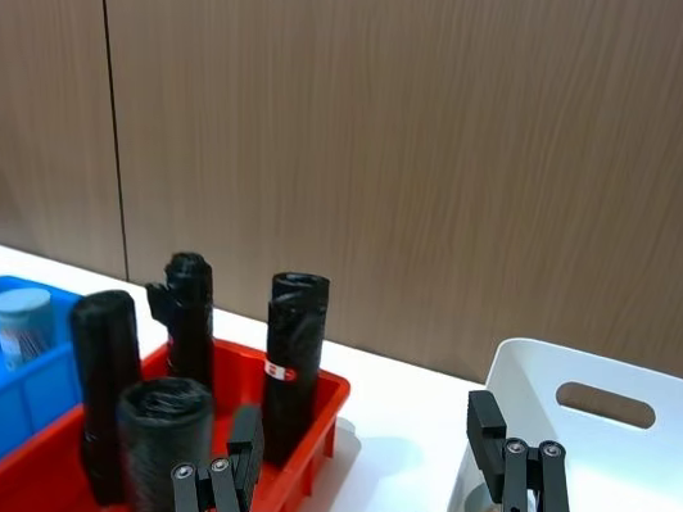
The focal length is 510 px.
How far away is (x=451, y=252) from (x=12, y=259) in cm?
64.9

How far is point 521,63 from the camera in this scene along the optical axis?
17.81 inches

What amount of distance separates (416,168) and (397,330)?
0.19m

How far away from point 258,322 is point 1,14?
513mm

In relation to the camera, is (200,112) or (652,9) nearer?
(652,9)

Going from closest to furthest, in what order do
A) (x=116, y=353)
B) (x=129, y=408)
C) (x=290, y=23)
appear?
1. (x=129, y=408)
2. (x=116, y=353)
3. (x=290, y=23)

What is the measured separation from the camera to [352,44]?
1.651 feet

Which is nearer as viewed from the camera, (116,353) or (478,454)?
(478,454)

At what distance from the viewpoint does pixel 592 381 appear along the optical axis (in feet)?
1.40

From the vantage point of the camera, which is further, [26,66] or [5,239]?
[5,239]

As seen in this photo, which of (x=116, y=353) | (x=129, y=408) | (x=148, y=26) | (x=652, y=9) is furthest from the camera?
(x=148, y=26)

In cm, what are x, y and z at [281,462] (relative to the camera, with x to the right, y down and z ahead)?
(-5.0, 17.3, 42.2)

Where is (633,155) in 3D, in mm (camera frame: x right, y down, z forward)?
(261, -90, 443)

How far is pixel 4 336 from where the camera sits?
482 millimetres

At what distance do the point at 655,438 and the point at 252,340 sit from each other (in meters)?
0.43

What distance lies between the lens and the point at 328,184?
564mm

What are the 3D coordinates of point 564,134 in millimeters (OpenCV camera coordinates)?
(205, -112, 459)

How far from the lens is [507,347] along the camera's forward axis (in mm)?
435

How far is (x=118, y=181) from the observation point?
0.67 m

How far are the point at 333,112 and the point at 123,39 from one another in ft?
0.91

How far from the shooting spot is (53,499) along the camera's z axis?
1.190ft

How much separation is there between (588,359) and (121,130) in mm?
592

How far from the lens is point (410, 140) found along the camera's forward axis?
51.4 cm
